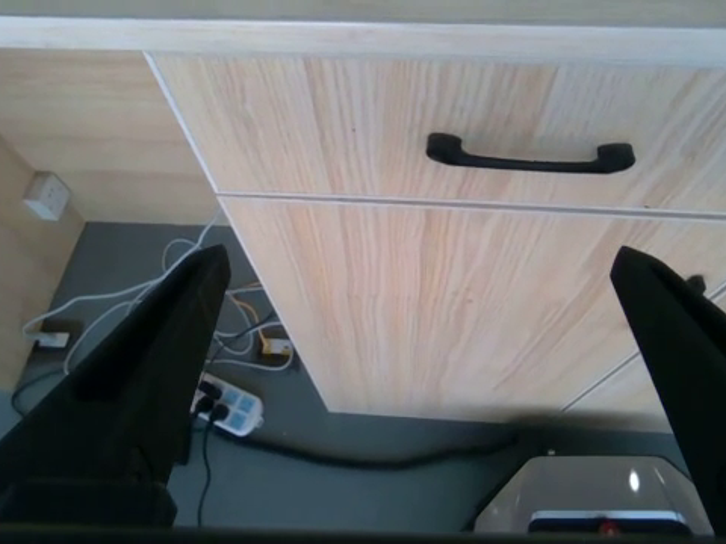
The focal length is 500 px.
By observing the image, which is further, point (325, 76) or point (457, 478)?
point (457, 478)

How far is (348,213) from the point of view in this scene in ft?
1.27

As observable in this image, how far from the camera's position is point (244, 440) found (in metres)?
0.98

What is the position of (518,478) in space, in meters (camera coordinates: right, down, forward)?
(0.252, 0.336, 0.791)

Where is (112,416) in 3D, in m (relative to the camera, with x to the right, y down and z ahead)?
(-0.039, 0.022, 0.078)

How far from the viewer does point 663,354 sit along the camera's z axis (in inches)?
3.98

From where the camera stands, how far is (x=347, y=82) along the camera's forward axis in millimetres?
276

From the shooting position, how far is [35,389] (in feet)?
3.40

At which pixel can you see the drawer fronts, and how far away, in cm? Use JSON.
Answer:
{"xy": [404, 287], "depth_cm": 48.8}

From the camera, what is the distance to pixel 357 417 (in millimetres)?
987

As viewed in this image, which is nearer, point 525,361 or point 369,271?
point 369,271

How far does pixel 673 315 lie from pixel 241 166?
11.83 inches

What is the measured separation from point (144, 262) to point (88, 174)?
0.703 ft

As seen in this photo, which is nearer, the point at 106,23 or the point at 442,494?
the point at 106,23

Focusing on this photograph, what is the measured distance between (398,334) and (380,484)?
1.542 ft

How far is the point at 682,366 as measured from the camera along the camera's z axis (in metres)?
0.09

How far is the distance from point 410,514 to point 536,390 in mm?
353

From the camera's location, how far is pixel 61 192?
109.2 cm
